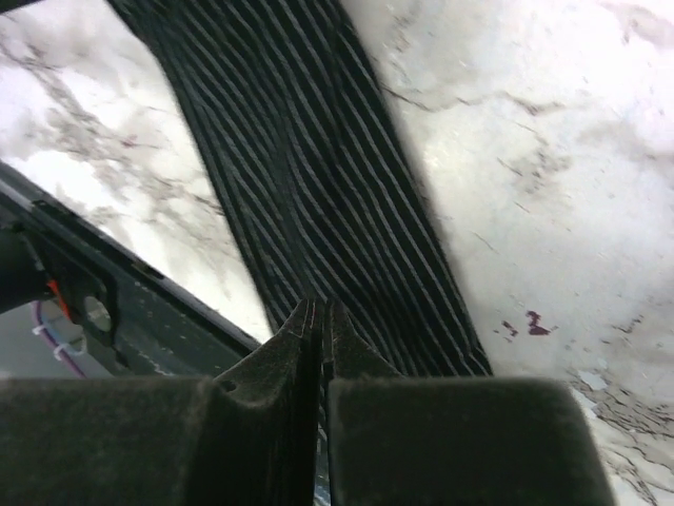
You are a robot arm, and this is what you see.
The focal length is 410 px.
How far off is the spot at x=396, y=352 from whoever took this picture?
A: 0.252 m B: 0.116 m C: 0.171 m
C: 0.171 m
How far off is the spot at x=617, y=53 from whoever took this picture?
A: 0.055 m B: 0.105 m
B: 0.105 m
How far off is the spot at x=254, y=213 from whoever took this picture?
A: 0.185 m B: 0.330 m C: 0.587 m D: 0.104 m
A: 0.185 m
How far off is the spot at x=100, y=329 from whoever took this picture?
A: 0.195 m B: 0.324 m C: 0.117 m D: 0.540 m
B: 0.324 m
How far off is the spot at x=445, y=485 from whoever took this picture?
A: 0.028 m B: 0.013 m C: 0.006 m D: 0.003 m
A: 0.028 m
How far off is the spot at x=265, y=104 from whoever took this picture?
A: 0.230 m B: 0.161 m
B: 0.161 m
What's the range from the camera to the spot at x=121, y=150?
A: 0.137 m B: 0.234 m
B: 0.234 m
Could you tell me how far apart the spot at x=121, y=150 and the spot at x=100, y=329 really are?
A: 0.392 m B: 0.162 m C: 0.608 m D: 0.252 m
B: 0.162 m
